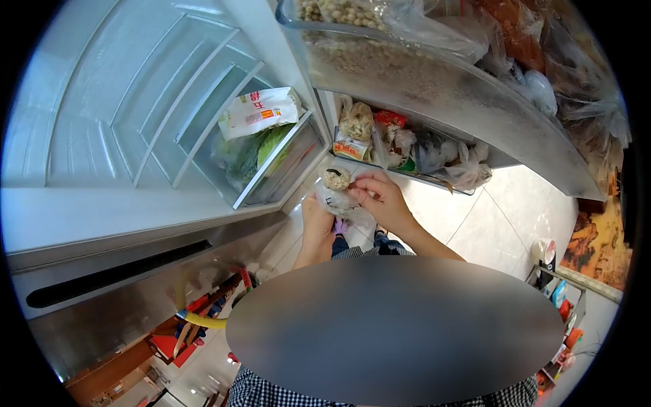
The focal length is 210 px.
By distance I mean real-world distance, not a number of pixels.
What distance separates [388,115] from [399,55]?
16.89 inches

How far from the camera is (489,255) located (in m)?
1.237

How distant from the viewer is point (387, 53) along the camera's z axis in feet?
0.293

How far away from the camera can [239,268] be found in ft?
4.340

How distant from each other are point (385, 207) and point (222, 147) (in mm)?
805

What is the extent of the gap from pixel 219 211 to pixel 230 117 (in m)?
0.334

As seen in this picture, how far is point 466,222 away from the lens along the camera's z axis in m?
1.225

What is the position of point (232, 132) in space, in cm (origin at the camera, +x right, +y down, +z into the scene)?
(-26.8, -19.7, 59.1)

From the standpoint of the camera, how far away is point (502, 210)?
119.4 cm

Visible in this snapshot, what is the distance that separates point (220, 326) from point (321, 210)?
2.281 ft

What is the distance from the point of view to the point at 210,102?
776 millimetres

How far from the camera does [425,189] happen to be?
4.006ft

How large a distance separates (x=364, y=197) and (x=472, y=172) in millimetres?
280

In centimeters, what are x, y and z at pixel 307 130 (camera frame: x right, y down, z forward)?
(-4.6, -27.3, 84.7)

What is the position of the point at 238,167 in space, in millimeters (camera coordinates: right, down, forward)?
(-332, -117, 815)

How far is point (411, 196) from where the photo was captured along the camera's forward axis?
1254 millimetres

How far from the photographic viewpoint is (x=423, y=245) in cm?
29.8
